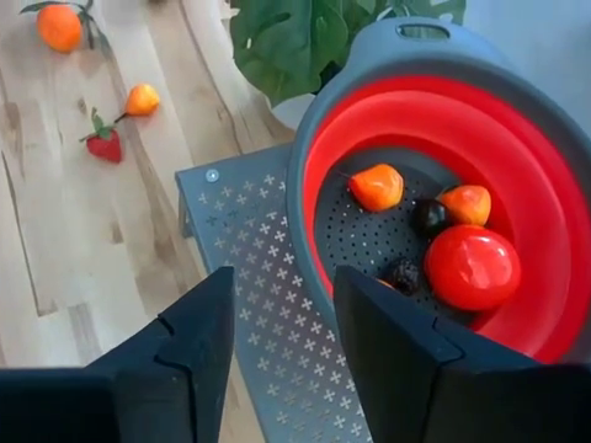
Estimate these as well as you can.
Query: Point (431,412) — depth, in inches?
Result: 2.5 in
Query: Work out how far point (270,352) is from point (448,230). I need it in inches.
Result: 5.4 in
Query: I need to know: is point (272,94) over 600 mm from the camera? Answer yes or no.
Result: No
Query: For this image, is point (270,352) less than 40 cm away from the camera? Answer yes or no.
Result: Yes
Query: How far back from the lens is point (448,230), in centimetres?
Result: 26.7 cm
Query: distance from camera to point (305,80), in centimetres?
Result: 28.0 cm
